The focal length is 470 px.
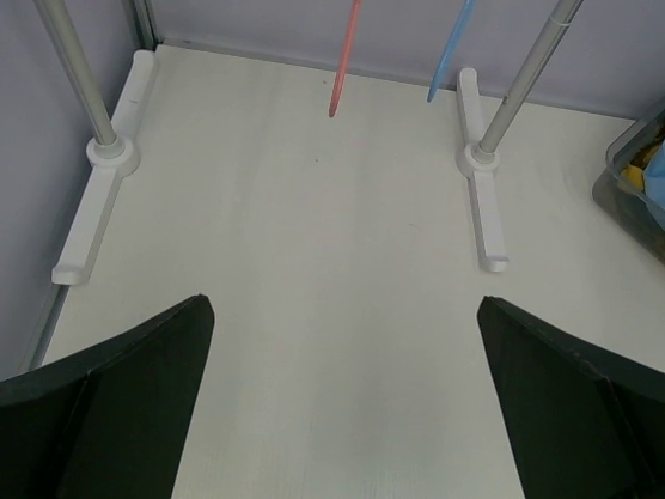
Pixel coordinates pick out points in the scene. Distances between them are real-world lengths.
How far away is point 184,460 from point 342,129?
0.482 meters

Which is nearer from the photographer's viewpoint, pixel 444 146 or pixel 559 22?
pixel 559 22

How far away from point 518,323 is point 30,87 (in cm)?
54.8

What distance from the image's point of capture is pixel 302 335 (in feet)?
1.790

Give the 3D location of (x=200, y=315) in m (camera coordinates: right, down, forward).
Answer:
(-0.039, 0.019, 0.140)

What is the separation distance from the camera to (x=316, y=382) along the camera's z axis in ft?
1.714

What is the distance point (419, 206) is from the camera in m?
0.652

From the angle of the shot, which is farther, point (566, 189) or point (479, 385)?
point (566, 189)

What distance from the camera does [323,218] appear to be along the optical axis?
0.623m

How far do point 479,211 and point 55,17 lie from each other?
0.526 m

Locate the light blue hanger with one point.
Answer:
(459, 28)

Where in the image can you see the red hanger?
[349, 40]

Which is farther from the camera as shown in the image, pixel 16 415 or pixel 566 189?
pixel 566 189

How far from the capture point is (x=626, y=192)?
0.626 metres

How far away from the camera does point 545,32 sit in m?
0.482

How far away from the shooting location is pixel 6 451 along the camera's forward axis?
6.4 cm

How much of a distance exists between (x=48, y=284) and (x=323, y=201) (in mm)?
342

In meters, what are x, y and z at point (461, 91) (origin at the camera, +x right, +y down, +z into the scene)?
(0.210, -0.257, 0.747)

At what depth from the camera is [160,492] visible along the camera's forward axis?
11.2cm
